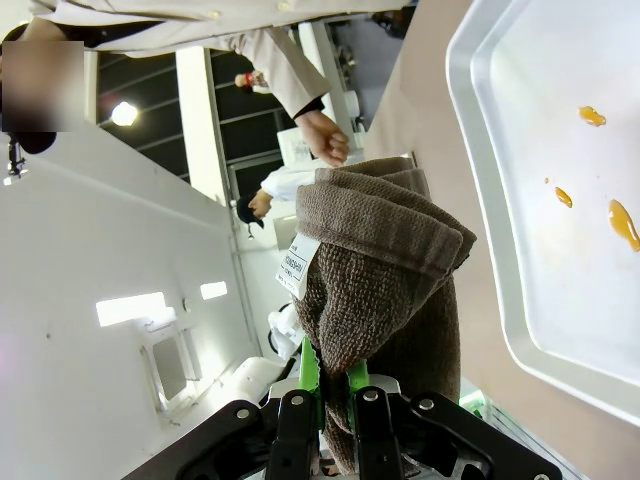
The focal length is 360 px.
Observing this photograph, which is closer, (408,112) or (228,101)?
(408,112)

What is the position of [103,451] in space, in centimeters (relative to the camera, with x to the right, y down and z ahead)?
(-130.9, 124.0, 168.7)

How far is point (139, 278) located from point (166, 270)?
530mm

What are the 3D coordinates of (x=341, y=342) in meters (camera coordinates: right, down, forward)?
(0.007, 0.031, 0.114)

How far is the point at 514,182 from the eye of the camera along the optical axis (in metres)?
0.34

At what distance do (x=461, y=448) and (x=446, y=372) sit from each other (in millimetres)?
57

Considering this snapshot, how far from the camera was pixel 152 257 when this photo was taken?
10.067 feet

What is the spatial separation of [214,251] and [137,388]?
2614 millimetres

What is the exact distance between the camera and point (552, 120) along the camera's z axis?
0.811 ft

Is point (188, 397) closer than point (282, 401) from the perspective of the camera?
No

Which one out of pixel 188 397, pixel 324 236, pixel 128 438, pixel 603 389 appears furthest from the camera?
pixel 188 397

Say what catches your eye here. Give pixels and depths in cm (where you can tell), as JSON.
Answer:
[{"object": "white tag", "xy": [297, 264]}, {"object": "brown cloth", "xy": [385, 285], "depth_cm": 11.2}]

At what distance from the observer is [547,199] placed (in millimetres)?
283

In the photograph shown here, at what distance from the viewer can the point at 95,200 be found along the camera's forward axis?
2.33 m

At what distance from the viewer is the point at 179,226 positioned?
382.4 cm

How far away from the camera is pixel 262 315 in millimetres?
5454

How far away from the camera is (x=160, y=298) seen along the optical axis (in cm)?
305.0

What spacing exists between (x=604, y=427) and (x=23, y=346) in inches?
83.34
